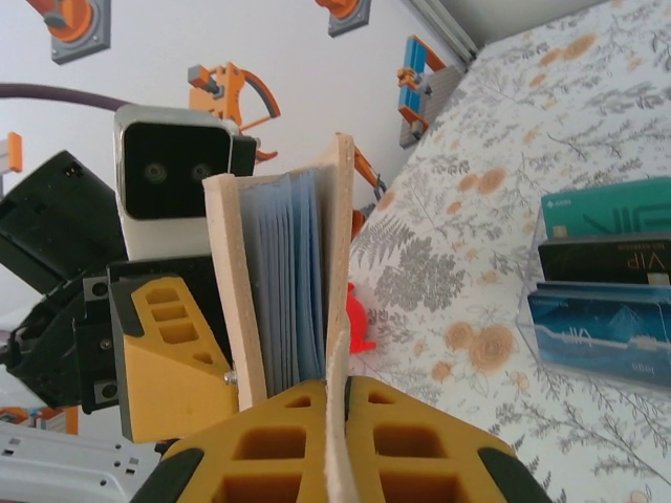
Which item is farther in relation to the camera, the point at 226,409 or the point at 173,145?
the point at 173,145

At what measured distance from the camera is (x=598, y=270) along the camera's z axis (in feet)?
0.91

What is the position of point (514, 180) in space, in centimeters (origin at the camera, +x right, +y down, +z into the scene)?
(20.2, -8.0, 46.8)

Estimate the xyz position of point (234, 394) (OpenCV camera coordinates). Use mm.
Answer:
(-29, 41, 116)

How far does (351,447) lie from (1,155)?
693 millimetres

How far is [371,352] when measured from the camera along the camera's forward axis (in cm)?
50.2

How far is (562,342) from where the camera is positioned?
29.2 cm

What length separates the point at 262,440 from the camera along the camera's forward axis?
0.07 meters

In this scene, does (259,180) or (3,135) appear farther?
(3,135)

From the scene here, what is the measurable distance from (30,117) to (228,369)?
24.61 inches

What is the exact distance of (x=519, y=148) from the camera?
1.617ft

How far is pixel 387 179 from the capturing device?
2.633 feet

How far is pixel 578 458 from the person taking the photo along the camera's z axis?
0.885 feet

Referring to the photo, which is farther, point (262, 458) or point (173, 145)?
point (173, 145)

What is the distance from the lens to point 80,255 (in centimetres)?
22.3

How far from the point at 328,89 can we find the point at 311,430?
2.386 ft

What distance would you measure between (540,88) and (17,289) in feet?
2.38

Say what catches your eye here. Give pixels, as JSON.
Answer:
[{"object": "clear plastic rack", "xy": [529, 308]}]
